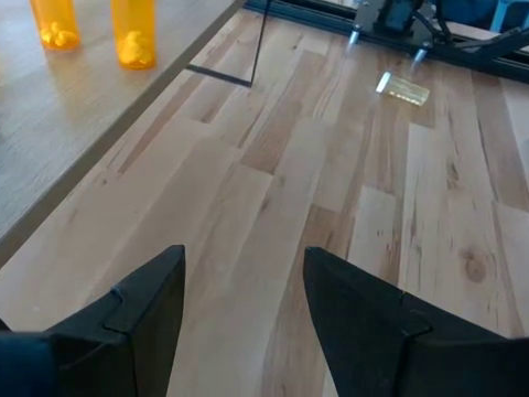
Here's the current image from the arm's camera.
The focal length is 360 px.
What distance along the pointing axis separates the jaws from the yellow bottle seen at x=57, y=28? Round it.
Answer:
13 cm
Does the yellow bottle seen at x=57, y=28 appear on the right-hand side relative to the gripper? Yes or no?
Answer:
no
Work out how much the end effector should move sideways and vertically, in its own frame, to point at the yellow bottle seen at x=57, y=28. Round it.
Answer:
left by 10 cm; up by 8 cm
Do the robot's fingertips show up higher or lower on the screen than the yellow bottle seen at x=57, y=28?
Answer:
lower
